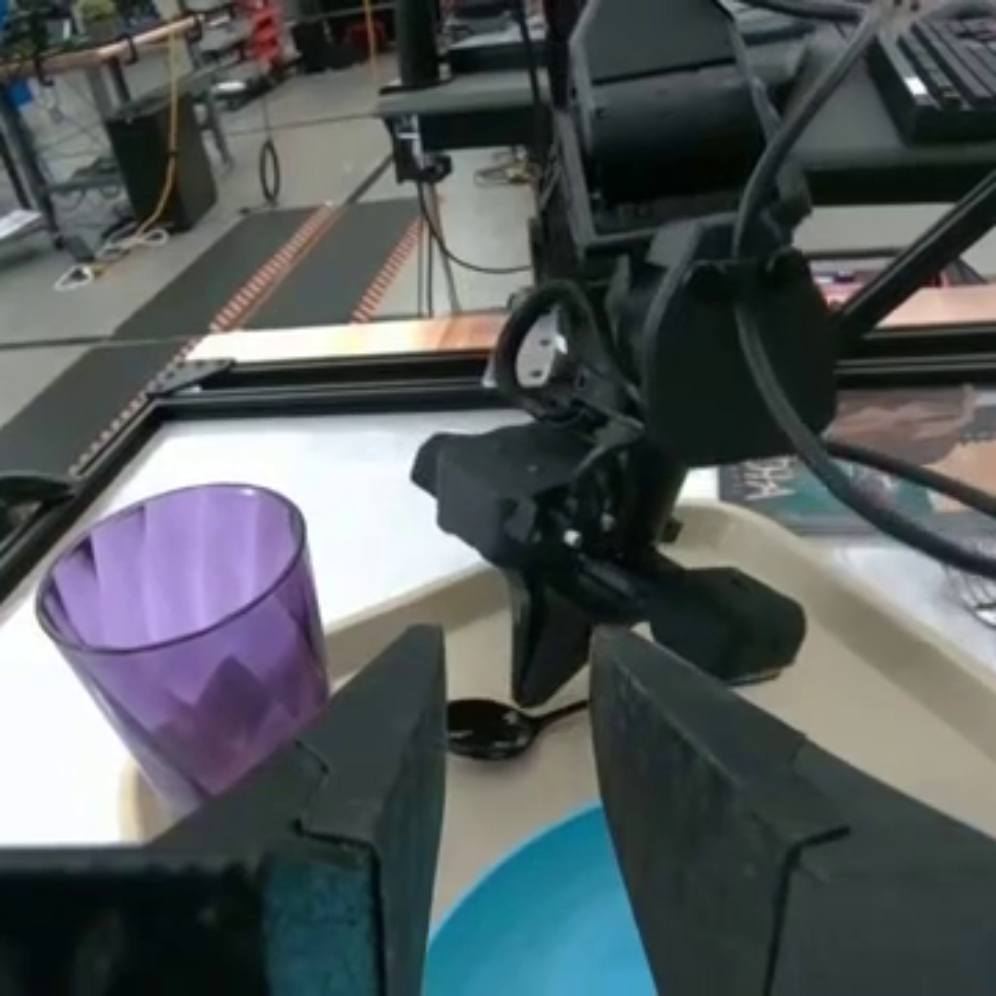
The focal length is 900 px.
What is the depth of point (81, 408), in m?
2.774
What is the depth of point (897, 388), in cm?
61.4
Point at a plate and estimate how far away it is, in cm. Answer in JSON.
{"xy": [535, 936], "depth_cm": 32.0}
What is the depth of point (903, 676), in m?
0.405
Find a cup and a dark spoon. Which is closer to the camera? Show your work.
Cup: pixel (172, 598), depth ≈ 35.6 cm
Dark spoon: pixel (493, 731), depth ≈ 41.7 cm
Depths: 35.6 < 41.7
Closer to the camera: cup
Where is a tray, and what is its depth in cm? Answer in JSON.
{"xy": [886, 695], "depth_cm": 40.4}
